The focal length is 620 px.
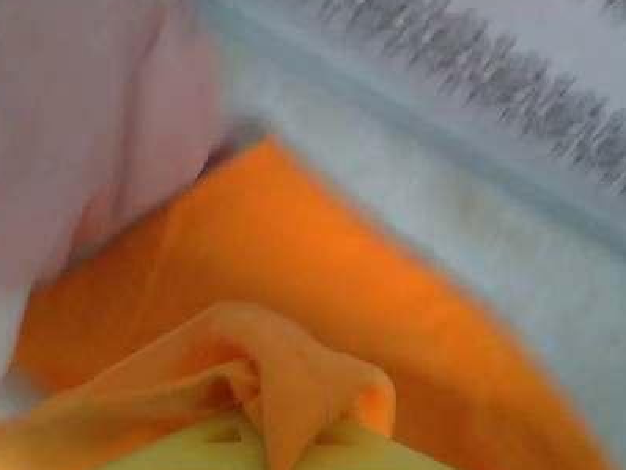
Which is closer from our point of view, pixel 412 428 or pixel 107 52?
pixel 107 52

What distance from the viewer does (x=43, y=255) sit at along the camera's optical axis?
25.8 centimetres

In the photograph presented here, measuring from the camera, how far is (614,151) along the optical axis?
53.7cm

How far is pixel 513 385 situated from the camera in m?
0.50

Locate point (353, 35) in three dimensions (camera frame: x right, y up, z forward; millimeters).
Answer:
(31, 158, 488)

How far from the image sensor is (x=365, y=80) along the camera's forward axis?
519 mm

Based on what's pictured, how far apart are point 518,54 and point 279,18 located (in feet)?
0.61

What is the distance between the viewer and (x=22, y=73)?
0.24 metres

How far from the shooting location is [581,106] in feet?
1.64

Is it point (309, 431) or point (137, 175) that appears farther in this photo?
point (137, 175)

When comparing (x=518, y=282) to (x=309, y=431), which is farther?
(x=518, y=282)

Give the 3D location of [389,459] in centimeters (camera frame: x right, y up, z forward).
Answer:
(0.9, -2.7, 7.6)

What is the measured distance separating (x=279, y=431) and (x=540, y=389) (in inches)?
18.67

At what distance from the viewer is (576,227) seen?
1.954 feet

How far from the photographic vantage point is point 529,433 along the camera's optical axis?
0.50m

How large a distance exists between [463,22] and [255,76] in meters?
0.16

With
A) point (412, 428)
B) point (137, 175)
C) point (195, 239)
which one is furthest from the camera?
point (412, 428)

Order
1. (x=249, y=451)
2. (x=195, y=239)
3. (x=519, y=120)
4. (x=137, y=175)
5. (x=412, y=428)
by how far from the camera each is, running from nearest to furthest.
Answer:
1. (x=249, y=451)
2. (x=137, y=175)
3. (x=195, y=239)
4. (x=412, y=428)
5. (x=519, y=120)

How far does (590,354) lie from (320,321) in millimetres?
267

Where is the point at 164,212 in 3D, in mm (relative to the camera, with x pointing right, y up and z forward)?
(-99, 15, 404)

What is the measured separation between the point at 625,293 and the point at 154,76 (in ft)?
1.62

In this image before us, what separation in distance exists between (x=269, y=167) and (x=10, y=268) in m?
0.22

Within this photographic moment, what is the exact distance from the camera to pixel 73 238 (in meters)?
0.27
